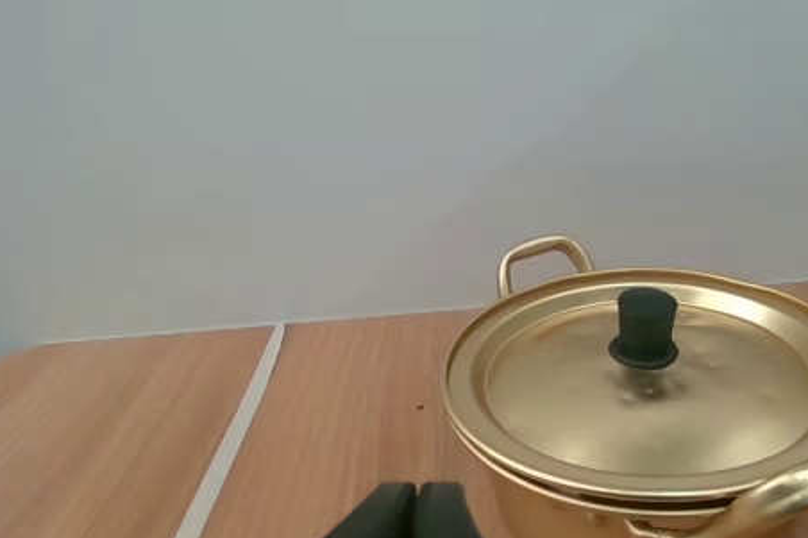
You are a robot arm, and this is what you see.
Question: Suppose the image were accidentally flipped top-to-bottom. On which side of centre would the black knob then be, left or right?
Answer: right

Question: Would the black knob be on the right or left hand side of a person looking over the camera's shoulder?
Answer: right

